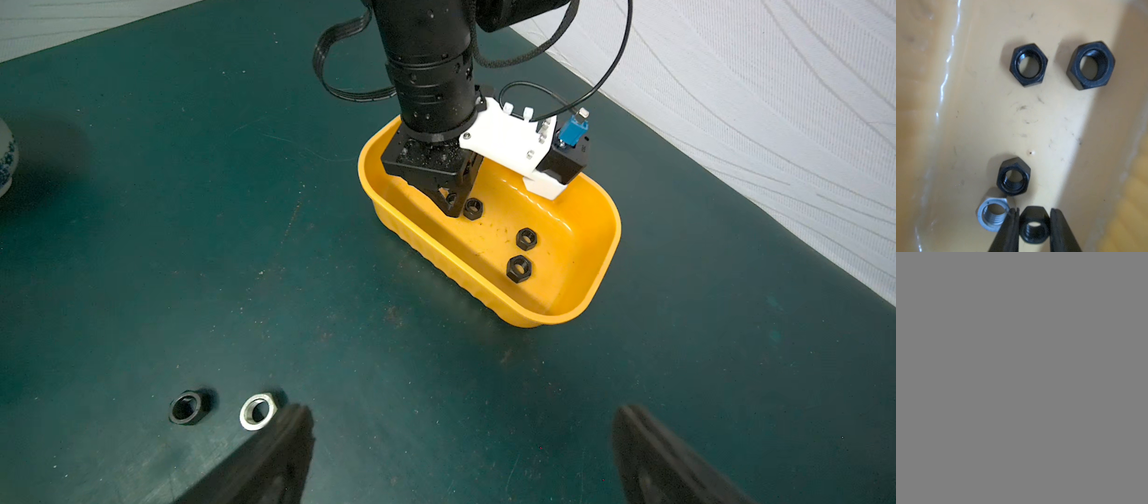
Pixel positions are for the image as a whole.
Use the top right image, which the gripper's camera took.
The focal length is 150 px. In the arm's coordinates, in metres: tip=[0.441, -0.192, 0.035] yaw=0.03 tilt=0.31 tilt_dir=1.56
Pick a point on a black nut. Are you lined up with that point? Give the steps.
Black nut: at (1034, 227)
Going straight down, the gripper lands at: (1035, 217)
Offset right in the picture ≈ 0.000 m
Offset up in the picture ≈ -0.004 m
Picture right, in the arm's axes = (cos(yaw), sin(yaw)) = (cos(0.03), sin(0.03)) = (1.000, 0.030)
Picture up, in the arm's axes = (-sin(yaw), cos(yaw)) = (-0.030, 1.000)
Move = offset right * picture right + offset up * picture up = 0.000 * (1.000, 0.030) + (-0.004) * (-0.030, 1.000) = (0.000, -0.004) m
New position = tip + move = (0.441, -0.192) + (0.000, -0.004) = (0.441, -0.196) m
Length of the move = sqrt(0.000^2 + (-0.004)^2) = 0.004 m
Lined up (within 0.02 m)? 0.004 < 0.02, so yes
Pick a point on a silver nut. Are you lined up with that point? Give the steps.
Silver nut: at (993, 216)
Going straight down, the gripper lands at: (1035, 217)
Offset right in the picture ≈ -0.029 m
Offset up in the picture ≈ -0.010 m
Picture right, in the arm's axes = (cos(yaw), sin(yaw)) = (cos(0.03), sin(0.03)) = (1.000, 0.030)
Picture up, in the arm's axes = (-sin(yaw), cos(yaw)) = (-0.030, 1.000)
Move = offset right * picture right + offset up * picture up = -0.029 * (1.000, 0.030) + (-0.010) * (-0.030, 1.000) = (-0.029, -0.011) m
New position = tip + move = (0.441, -0.192) + (-0.029, -0.011) = (0.412, -0.203) m
Length of the move = sqrt((-0.029)^2 + (-0.011)^2) = 0.031 m
Lined up (within 0.02 m)? 0.031 >= 0.02, so no
